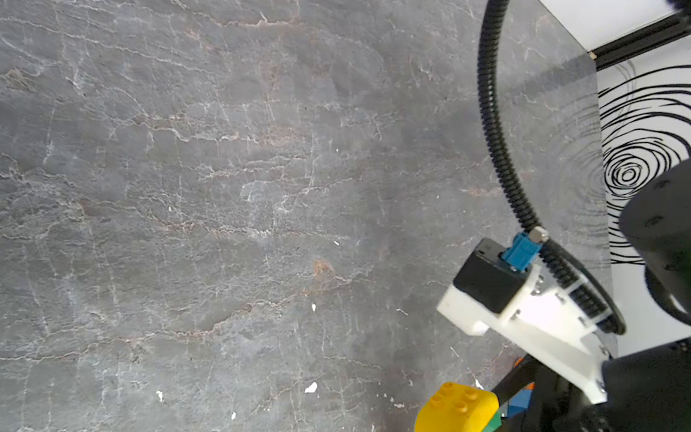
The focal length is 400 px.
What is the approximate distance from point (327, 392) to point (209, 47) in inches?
9.41

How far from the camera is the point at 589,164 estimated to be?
0.76 m

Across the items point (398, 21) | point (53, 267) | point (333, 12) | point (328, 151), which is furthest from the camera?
point (398, 21)

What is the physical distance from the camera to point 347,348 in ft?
1.01

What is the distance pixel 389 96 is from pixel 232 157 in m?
0.19

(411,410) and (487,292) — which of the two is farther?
(411,410)

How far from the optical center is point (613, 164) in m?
0.84

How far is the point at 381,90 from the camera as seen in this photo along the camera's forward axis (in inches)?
15.38

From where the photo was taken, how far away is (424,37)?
456mm

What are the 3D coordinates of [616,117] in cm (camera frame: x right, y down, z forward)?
(47.2, -15.9, 85.7)

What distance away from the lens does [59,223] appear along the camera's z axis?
181mm

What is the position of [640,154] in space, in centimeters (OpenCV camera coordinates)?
(49.0, -9.1, 81.8)

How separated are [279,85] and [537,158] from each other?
429 millimetres

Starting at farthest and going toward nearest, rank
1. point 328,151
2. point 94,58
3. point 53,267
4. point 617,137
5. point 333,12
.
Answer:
point 617,137
point 333,12
point 328,151
point 94,58
point 53,267

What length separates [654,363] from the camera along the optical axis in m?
0.23

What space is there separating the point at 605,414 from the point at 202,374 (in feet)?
0.71

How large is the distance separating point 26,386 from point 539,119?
0.65 metres

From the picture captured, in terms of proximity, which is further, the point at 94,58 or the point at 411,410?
the point at 411,410

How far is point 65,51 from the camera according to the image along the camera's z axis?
199 mm

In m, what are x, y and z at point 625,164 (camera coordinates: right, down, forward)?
(0.475, -0.078, 0.829)

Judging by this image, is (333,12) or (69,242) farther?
(333,12)

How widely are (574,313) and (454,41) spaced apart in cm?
33.7

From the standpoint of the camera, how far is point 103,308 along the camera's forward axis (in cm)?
18.9
